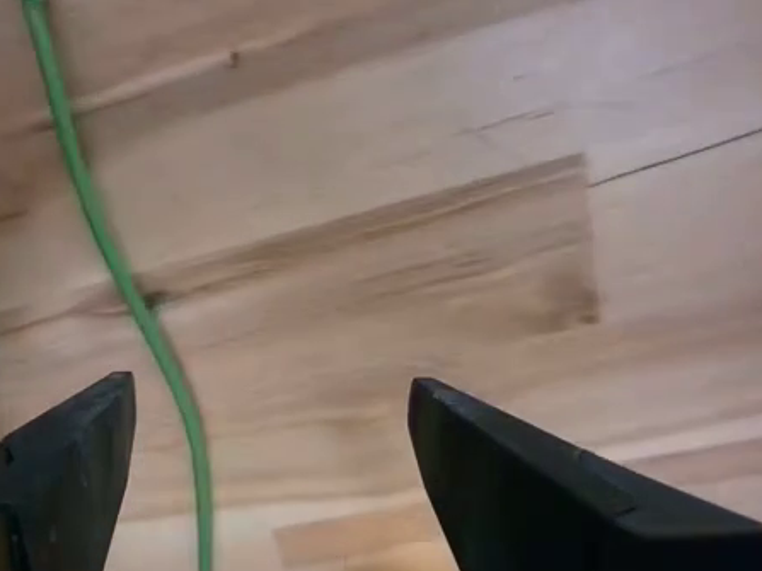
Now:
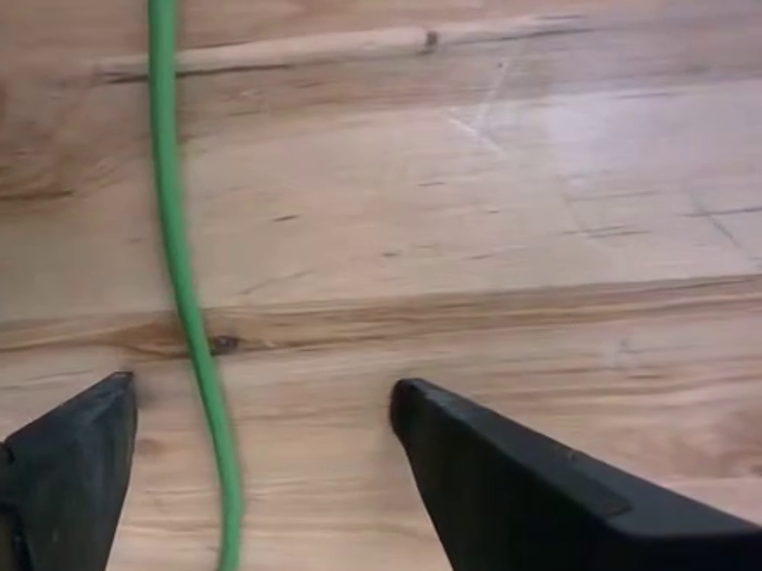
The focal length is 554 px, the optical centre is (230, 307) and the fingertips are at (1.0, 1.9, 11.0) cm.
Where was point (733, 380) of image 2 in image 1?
[534, 253]
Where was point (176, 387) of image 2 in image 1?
[126, 338]
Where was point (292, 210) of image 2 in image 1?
[177, 189]
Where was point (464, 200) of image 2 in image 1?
[294, 157]
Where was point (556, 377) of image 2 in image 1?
[405, 275]
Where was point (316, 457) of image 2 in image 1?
[246, 372]
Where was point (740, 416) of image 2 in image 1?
[551, 280]
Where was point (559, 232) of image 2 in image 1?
[370, 166]
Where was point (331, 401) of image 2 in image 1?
[246, 326]
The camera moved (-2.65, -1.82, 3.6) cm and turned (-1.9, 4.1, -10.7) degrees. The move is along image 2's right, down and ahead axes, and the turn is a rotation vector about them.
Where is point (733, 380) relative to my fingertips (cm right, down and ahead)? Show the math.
Same point in image 1: (534, 253)
Lens distortion: small
Corrected for the turn = (534, 253) rotated by (1.9, -4.1, 10.7) degrees = (491, 289)
Parallax in x = 491 - 733 = -242 px
Pixels from centre = 491 - 230 = 261 px
Depth = (focal length × move right - pixels from centre × move ahead) / parallax = (554 × (-2.65) - 261 × 3.6) / (-242) = (-1468.1 - 939.6) / (-242) = -2407.7 / (-242) = 9.9 cm
Right of the camera ≈ 9.1 cm
Down from the camera ≈ 1.3 cm
Offset = (right, down, depth) - fingertips = (9.1, 1.3, 9.9) - (1.0, 1.9, 11.0) = (8.1, -0.6, -1.1) cm
If I closed now, would that point be between the fingertips? no
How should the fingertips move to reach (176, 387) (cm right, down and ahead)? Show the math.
Same point in image 1: (126, 338)
Lens distortion: small
Corrected for the turn = (126, 338) rotated by (1.9, -4.1, 10.7) degrees = (82, 296)
Parallax in x = 82 - 176 = -94 px
Pixels from centre = 82 - 230 = -148 px
Depth = (focal length × move right - pixels from centre × move ahead) / parallax = (554 × (-2.65) - (-148) × 3.6) / (-94) = (-1468.1 - (-532.8)) / (-94) = -935.3 / (-94) = 9.9 cm
Right of the camera = (x - centre x) × depth / focal length = (176 - 230) × 9.9 / 554 = -1.0 cm
Down from the camera = (y - centre y) × depth / focal length = (387 - 307) × 9.9 / 554 = 1.4 cm
Offset = (right, down, depth) - fingertips = (-1.0, 1.4, 9.9) - (1.0, 1.9, 11.0) = (-2.0, -0.5, -1.1) cm
If I closed now, would that point be between the fingertips? yes
